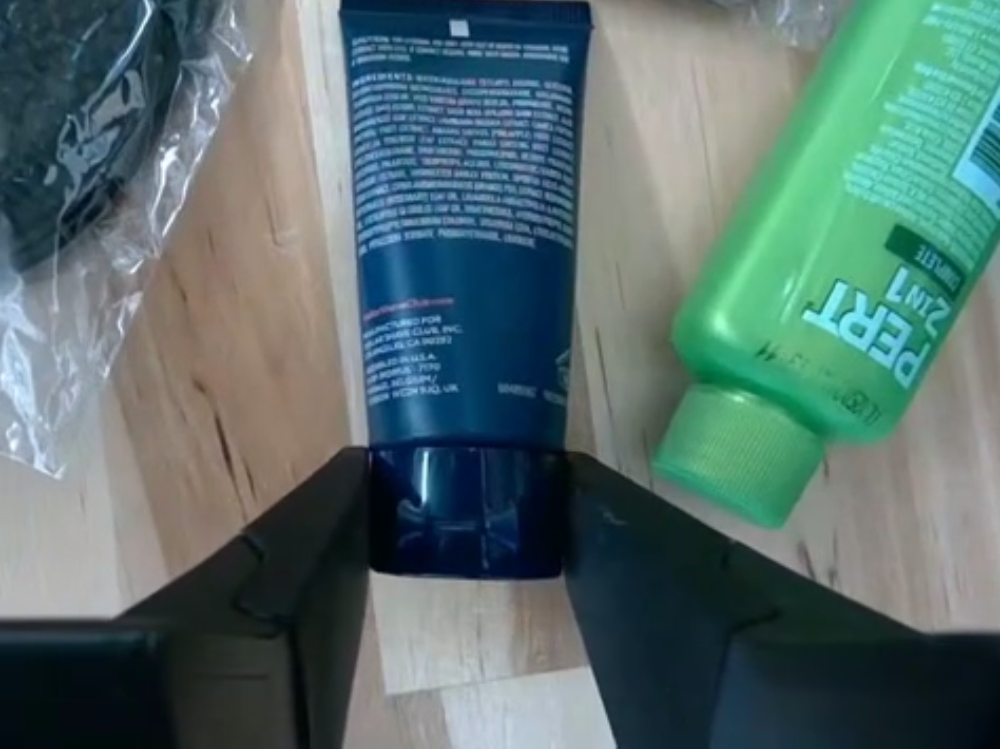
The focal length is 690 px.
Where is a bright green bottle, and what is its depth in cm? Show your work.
Pixel: (863, 241)
Opposite edges: (758, 172), (970, 290)
Size in the image = √((970 − 758)² + (290 − 172)²) = 243 px
Real size ≈ 3.5 cm
Depth = focal length × real size ÷ size in the image = 690 × 3.5 ÷ 243 = 9.9 cm
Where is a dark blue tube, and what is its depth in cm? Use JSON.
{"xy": [458, 264], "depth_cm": 9.9}
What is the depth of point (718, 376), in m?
0.104
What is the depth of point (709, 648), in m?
0.061
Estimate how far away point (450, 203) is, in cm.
10.2
